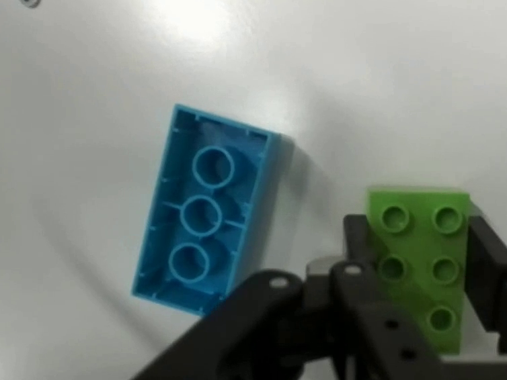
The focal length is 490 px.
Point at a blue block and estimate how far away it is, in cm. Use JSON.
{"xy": [216, 173], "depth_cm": 16.2}
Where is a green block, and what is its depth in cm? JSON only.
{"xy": [417, 217], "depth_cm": 16.2}
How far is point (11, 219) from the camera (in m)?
0.186
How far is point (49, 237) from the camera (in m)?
0.186
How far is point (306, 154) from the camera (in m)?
0.175
